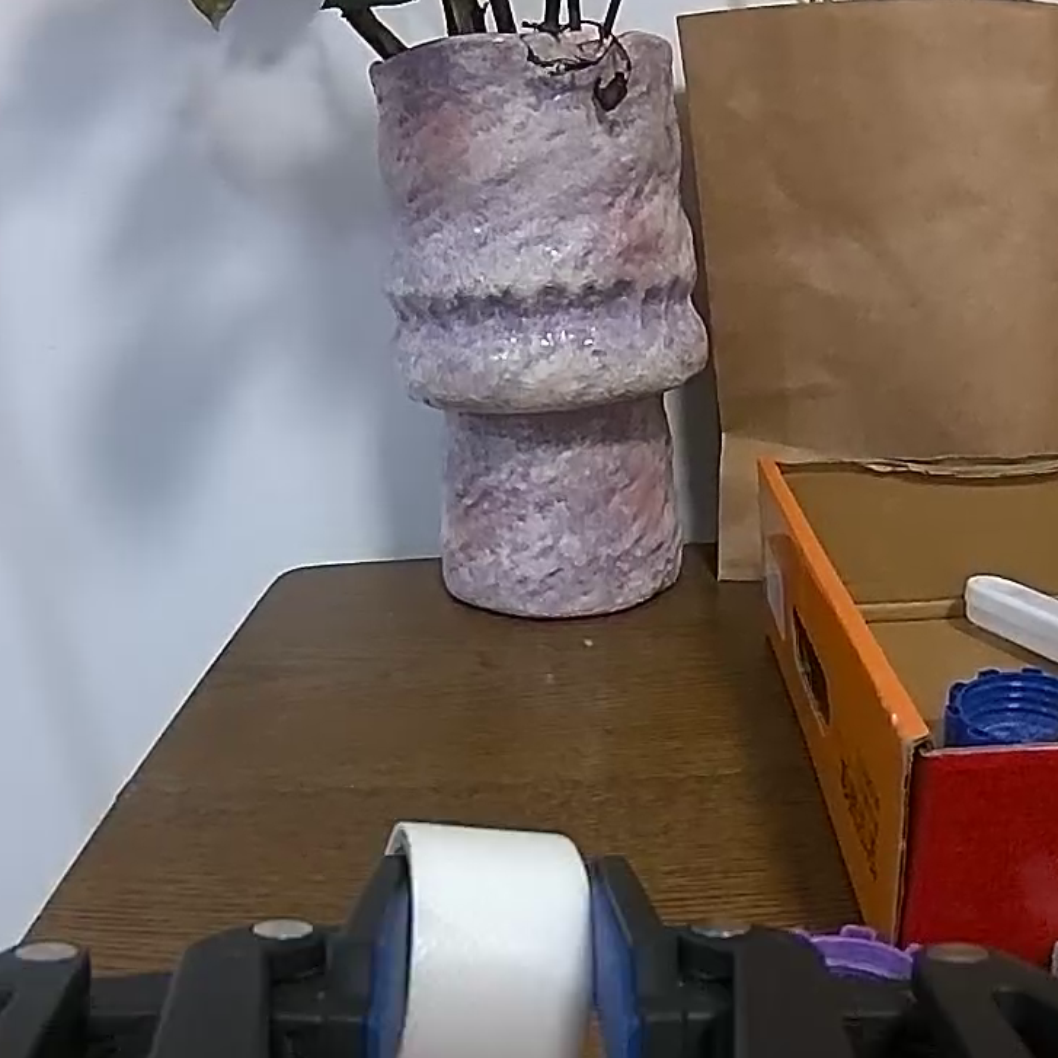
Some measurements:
Panning which way, left or right, would be a mistake if you want the creased brown paper bag at x=911, y=170 centred in the shot?
Left

If the camera moved only as far as the white tape roll at x=498, y=946 is away, would it still fall short of the vase at x=530, y=157?
Yes

